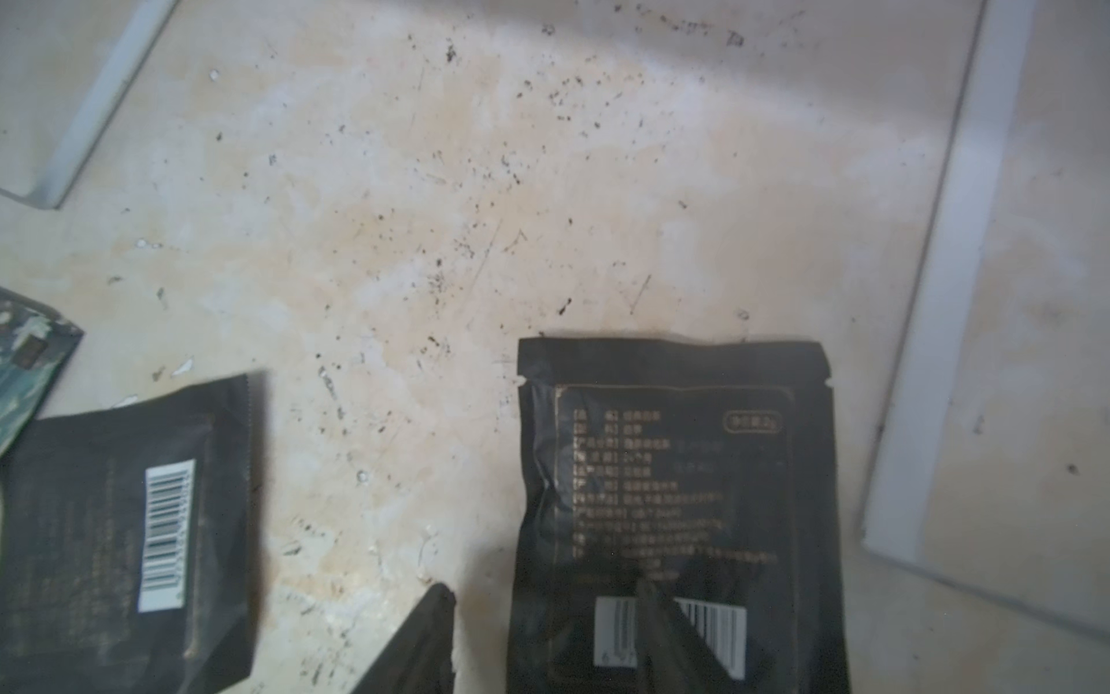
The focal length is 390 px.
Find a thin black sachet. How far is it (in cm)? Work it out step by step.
Position in the image: (680, 451)
Edges: (525, 516), (837, 516)
Apparent span = 837 - 525 = 312 px
Physical span ~ 7.4 cm
Depth = focal length * physical span / apparent span = 390 * 7.4 / 312 = 9.2 cm
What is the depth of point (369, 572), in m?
0.102
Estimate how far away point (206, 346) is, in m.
0.121
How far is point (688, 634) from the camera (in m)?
0.075
